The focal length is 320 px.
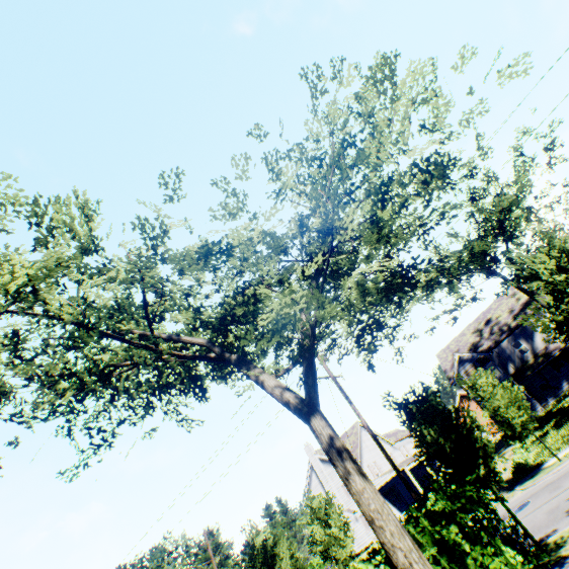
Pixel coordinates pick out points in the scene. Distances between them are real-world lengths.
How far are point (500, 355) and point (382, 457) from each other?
812 inches

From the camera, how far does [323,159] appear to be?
8.85 meters

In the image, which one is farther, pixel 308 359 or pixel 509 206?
pixel 509 206

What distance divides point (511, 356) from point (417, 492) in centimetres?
2220

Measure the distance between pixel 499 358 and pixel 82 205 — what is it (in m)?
40.6

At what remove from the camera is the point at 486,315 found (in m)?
39.5

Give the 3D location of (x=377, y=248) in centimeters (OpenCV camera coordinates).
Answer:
(188, -74, 641)

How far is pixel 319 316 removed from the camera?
6275 mm

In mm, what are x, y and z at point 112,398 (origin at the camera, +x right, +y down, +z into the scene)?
(-4492, 2975, 8866)

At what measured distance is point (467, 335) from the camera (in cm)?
4027

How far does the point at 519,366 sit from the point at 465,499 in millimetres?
32559

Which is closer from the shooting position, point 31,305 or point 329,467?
point 31,305

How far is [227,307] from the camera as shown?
10.0 meters

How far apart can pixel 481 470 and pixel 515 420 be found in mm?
11035

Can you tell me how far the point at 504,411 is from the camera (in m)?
19.5

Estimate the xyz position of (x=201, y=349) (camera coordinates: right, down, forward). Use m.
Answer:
(-2.58, 2.03, 10.43)

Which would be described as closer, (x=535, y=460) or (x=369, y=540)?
(x=535, y=460)

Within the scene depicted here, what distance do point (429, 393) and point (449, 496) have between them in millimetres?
4483

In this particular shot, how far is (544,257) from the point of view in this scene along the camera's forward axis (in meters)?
10.2

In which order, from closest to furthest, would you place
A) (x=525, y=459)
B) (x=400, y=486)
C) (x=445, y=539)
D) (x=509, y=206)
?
(x=445, y=539)
(x=509, y=206)
(x=525, y=459)
(x=400, y=486)

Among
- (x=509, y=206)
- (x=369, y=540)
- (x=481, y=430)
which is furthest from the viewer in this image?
(x=369, y=540)

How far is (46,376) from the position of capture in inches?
318

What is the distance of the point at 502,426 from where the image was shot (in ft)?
66.0
